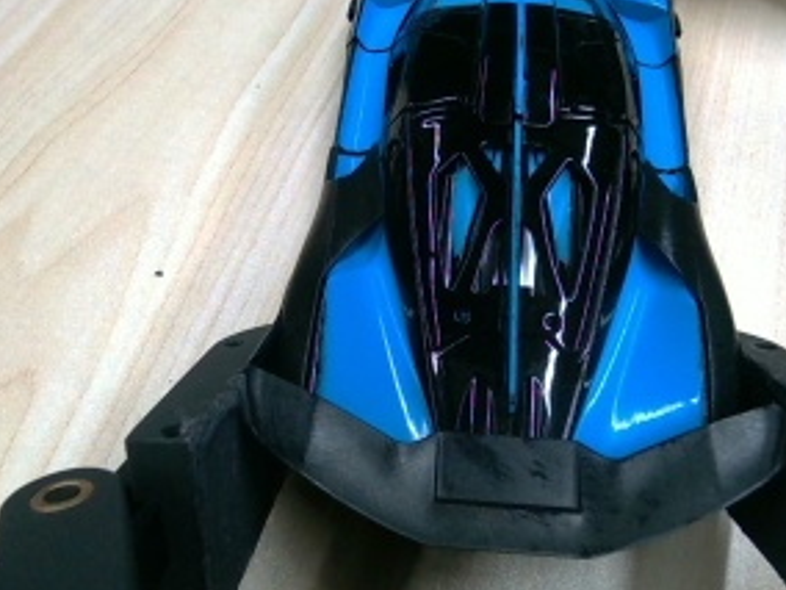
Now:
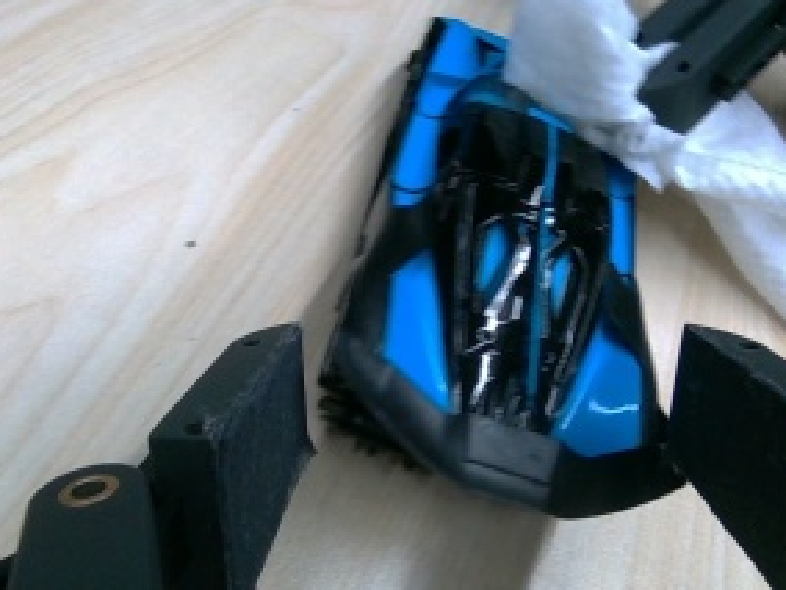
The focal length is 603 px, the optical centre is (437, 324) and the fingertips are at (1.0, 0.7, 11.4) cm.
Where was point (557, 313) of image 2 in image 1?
[565, 257]
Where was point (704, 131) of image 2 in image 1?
out of view
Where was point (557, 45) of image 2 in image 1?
out of view
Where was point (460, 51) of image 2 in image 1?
out of view
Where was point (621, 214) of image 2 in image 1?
[658, 85]
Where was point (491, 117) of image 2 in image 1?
[441, 24]
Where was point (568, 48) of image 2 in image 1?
out of view
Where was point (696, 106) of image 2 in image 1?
out of view
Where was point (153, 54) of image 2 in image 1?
[101, 73]
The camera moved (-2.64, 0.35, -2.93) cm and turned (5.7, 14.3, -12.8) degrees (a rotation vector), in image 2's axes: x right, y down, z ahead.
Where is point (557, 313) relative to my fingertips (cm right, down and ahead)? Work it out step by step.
Same point in image 1: (565, 257)
Lens distortion: small
With the camera's turn undone = (565, 257) rotated by (-5.7, -14.3, 12.8) degrees = (418, 331)
Disparity in x = 418 - 557 = -139 px
Pixels from centre = 418 - 437 = -19 px
Depth = (focal length * move right - pixels from centre * move ahead) / disparity = (603 * (-2.64) - (-19) * (-2.93)) / (-139) = (-1591.92 - 55.67) / (-139) = -1647.59 / (-139) = 11.9 cm
Right of the camera = (x - centre x) * depth / focal length = (557 - 437) * 11.9 / 603 = 2.4 cm
Down from the camera = (y - centre y) * depth / focal length = (313 - 324) * 11.9 / 603 = -0.2 cm
From the fingertips = (right, down, depth) - fingertips = (2.4, -0.2, 11.9) - (1.0, 0.7, 11.4) = (1.4, -0.9, 0.5) cm
Between the fingers? maybe
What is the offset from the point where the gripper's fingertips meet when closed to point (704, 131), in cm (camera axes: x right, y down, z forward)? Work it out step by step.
Same point in image 1: out of view, so can't triangulate
Depth ≈ 15.6 cm
Right of the camera = (x - centre x) * depth / focal length = (704 - 437) * 15.6 / 603 = 6.9 cm
Down from the camera = (y - centre y) * depth / focal length = (131 - 324) * 15.6 / 603 = -5.0 cm
From the fingertips = (right, down, depth) - fingertips = (6.9, -5.0, 15.6) - (1.0, 0.7, 11.4) = (5.9, -5.7, 4.2) cm
Between the fingers? no
